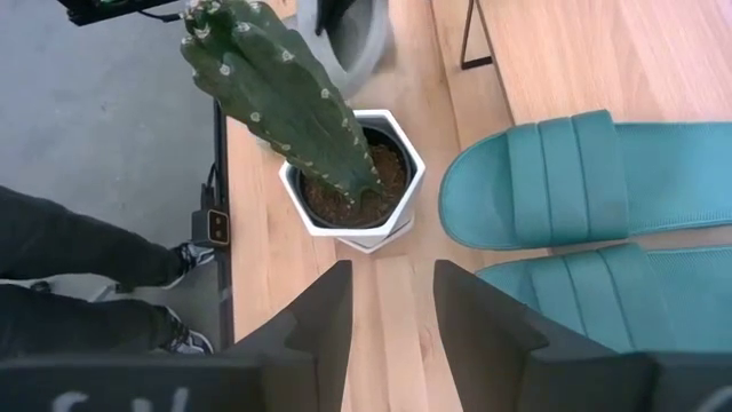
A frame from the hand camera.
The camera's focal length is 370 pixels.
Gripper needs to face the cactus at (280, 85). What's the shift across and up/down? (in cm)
It needs 5.3 cm left and 4.8 cm up.
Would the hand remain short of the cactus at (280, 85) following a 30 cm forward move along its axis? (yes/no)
no
